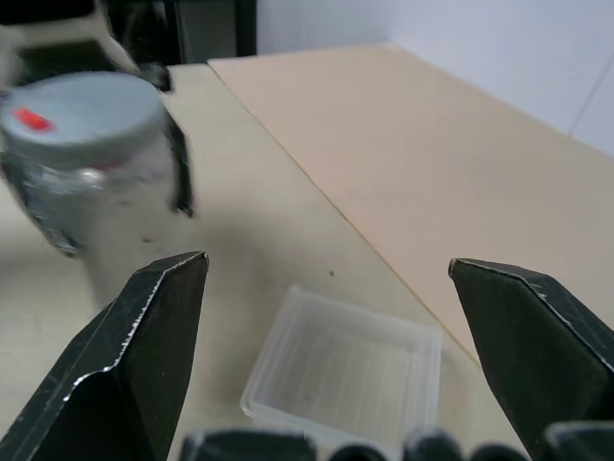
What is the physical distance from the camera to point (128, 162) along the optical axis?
0.413ft

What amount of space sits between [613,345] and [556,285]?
0.58 inches

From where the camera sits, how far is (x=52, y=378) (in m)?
0.06

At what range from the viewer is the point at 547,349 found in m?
0.07

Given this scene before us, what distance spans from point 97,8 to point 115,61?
21 mm

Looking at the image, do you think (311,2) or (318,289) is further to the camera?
(311,2)

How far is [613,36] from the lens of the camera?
20.09 inches

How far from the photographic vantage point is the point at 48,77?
0.16 metres

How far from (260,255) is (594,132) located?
51.2cm

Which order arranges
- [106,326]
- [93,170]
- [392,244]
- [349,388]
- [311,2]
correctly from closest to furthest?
[106,326]
[93,170]
[349,388]
[392,244]
[311,2]

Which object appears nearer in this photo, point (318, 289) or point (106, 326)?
point (106, 326)

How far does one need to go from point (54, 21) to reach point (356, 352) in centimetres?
24.6

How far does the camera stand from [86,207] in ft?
0.42

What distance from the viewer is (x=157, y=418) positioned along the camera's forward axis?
2.68 inches

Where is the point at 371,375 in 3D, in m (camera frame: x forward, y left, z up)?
(0.266, -0.043, -0.096)

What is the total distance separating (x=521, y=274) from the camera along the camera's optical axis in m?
0.08

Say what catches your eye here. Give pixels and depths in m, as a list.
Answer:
- box (345, 375): 0.264 m

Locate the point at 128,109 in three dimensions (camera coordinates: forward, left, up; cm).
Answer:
(12.9, 5.8, 3.9)
